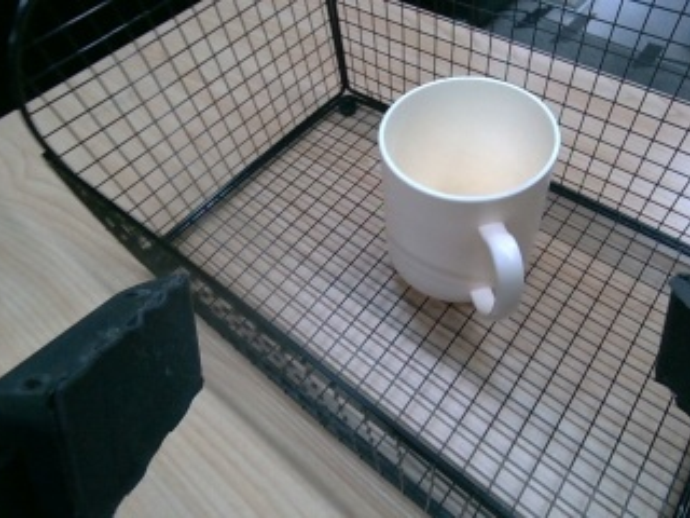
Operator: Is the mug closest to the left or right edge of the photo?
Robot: Right.
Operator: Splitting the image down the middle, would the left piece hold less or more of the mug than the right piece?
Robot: Less.
